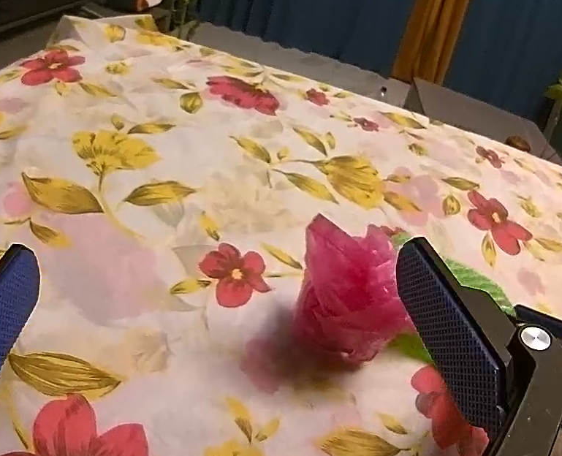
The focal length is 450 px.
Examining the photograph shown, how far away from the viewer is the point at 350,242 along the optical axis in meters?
0.181

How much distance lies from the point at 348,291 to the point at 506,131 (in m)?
1.667

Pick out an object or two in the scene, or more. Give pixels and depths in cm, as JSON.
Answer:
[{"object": "bag", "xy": [345, 303], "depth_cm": 17.8}]

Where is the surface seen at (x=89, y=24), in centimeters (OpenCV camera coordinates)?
(-21.7, -22.6, 43.3)

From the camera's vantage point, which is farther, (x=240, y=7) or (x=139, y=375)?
(x=240, y=7)

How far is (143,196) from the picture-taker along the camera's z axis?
265mm

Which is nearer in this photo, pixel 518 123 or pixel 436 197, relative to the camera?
pixel 436 197

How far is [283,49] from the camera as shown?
2.869 m

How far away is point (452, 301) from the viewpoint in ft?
0.304

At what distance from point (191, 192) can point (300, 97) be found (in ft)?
0.707

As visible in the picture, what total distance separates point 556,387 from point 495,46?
10.802 ft

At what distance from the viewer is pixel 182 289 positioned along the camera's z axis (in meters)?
0.220

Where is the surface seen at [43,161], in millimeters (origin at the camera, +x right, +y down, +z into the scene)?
(-153, -38, 257)

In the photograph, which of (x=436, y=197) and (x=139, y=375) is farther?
(x=436, y=197)

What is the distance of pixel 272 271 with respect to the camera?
24.7 centimetres

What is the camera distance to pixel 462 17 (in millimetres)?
2653

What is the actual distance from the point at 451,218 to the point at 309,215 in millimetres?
127

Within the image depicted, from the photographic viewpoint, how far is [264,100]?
422 mm
